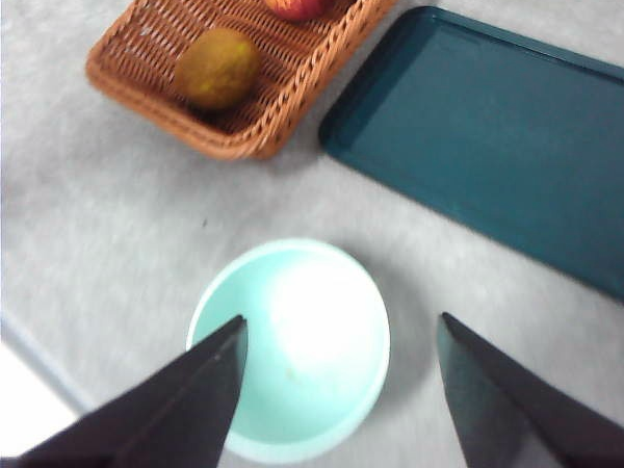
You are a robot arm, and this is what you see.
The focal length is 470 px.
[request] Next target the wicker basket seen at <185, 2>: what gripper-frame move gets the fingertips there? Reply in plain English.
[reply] You'd move 0.139 m to the left, 0.099 m up and 0.360 m forward.
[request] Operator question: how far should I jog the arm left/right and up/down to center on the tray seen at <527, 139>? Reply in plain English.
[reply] Needs 0.134 m to the right and 0.002 m up to point at the tray seen at <527, 139>.
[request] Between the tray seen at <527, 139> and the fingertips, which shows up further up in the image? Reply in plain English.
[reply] The tray seen at <527, 139> is further up in the image.
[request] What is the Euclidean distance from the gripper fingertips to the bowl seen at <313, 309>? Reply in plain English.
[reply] Estimated at 0.207 m.
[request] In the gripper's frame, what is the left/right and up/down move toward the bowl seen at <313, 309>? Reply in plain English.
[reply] The in-plane displacement from the gripper axis to the bowl seen at <313, 309> amounts to 0.020 m to the left and 0.106 m down.
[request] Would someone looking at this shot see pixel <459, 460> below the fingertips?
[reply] Yes.
